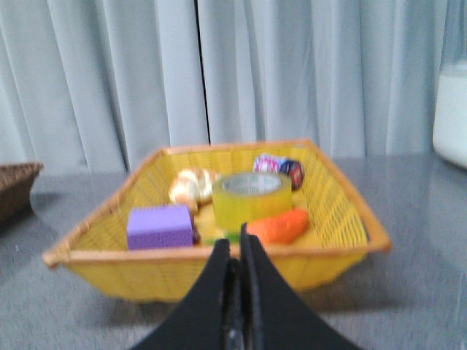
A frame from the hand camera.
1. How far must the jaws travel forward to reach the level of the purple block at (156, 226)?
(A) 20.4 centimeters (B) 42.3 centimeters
(A) 20.4 centimeters
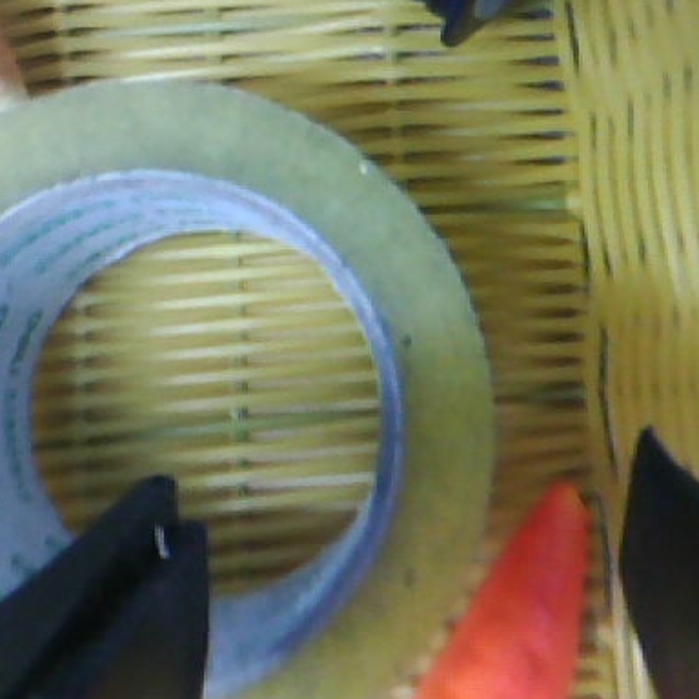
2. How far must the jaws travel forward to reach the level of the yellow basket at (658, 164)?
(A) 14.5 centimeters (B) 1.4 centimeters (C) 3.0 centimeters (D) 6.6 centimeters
(D) 6.6 centimeters
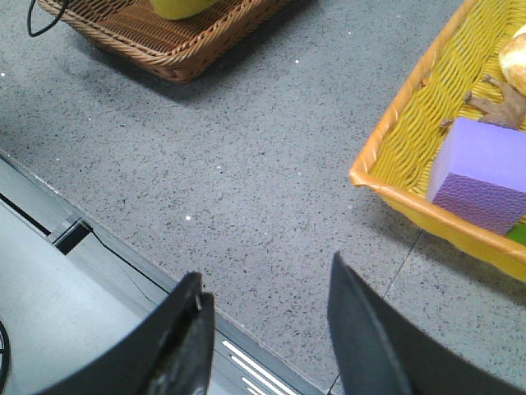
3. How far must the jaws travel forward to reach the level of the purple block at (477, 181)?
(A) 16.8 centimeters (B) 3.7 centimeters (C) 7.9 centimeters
(A) 16.8 centimeters
